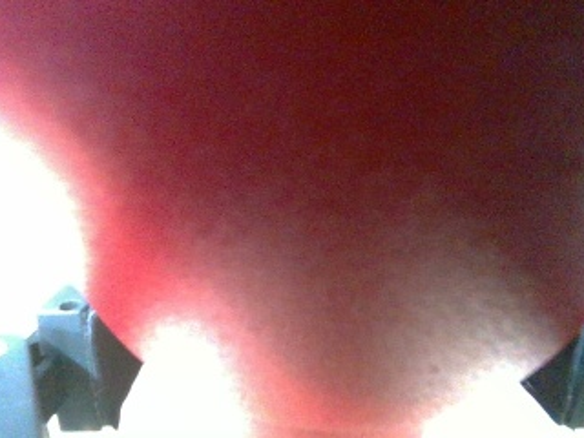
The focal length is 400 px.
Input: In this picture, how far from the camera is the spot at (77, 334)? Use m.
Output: Depth: 0.066 m.
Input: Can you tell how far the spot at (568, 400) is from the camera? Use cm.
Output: About 7.2 cm.
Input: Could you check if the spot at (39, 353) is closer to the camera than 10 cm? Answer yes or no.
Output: yes
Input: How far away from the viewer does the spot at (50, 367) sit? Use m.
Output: 0.066 m, roughly.
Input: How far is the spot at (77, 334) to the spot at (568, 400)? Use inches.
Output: Close to 3.4 in.
